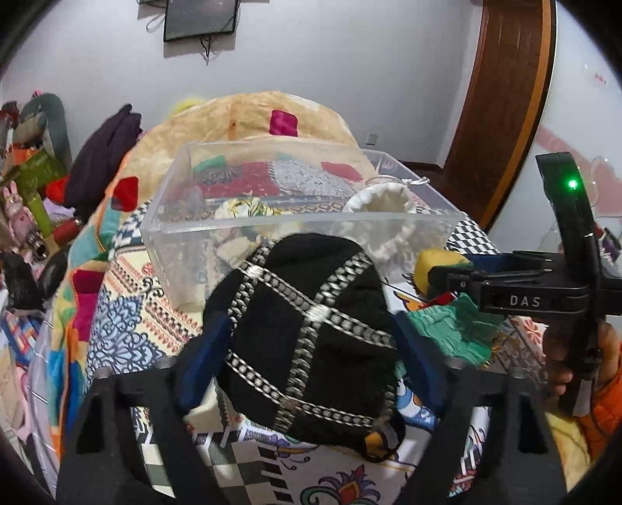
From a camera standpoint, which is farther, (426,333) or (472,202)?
(472,202)

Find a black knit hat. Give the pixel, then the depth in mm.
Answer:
(311, 330), 106 mm

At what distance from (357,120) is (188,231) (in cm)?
171.0

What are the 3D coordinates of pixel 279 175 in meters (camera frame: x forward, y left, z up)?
(0.282, 0.039, 0.093)

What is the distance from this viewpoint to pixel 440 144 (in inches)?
73.88

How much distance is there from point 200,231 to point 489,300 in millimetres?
175

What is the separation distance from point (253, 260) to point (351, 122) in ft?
5.51

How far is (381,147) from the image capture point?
1.73 metres

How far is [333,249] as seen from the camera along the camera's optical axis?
13.2cm

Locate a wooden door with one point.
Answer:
[505,97]

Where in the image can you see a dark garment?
[105,155]

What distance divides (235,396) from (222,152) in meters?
0.24

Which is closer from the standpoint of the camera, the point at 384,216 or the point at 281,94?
the point at 384,216

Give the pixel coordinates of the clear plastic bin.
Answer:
(186, 229)

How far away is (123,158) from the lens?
0.48 m

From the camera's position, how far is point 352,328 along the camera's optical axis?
105 millimetres

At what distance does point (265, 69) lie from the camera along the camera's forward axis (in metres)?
1.08

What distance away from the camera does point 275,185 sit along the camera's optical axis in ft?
0.96

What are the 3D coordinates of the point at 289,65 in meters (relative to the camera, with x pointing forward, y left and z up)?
(1.096, 0.130, 1.097)

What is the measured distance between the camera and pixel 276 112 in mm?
593

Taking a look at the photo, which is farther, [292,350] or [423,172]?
[423,172]
